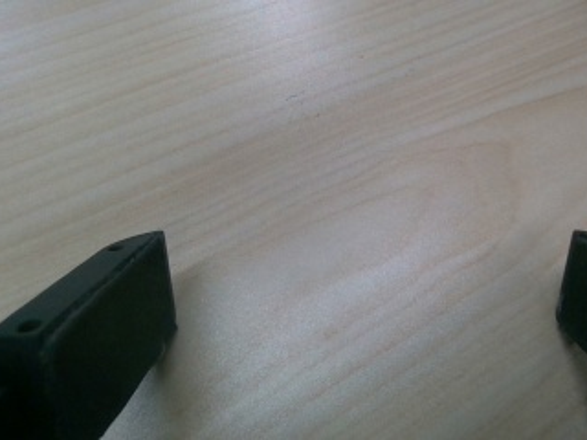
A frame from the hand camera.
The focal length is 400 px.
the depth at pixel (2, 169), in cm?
13
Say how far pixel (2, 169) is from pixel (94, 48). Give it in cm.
6
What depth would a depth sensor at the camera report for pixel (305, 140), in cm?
14
